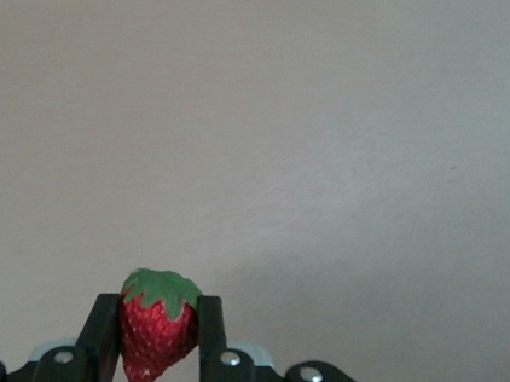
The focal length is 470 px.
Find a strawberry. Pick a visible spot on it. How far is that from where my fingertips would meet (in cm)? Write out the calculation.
Where the fingertips would meet: at (158, 340), depth ≈ 16.4 cm
Strawberry: at (155, 325), depth ≈ 14.5 cm
Ahead = object depth - fingertip depth = 14.5 - 16.4 = -1.9 cm
Right of the fingertips ≈ 0.0 cm
Down from the fingertips ≈ -1.2 cm
Total distance = √(ahead² + right² + down²) = √((-1.9)² + 0.0² + (-1.2)²) = 2.2 cm
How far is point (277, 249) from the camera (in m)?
0.277
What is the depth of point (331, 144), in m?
0.308
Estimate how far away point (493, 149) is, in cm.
32.5
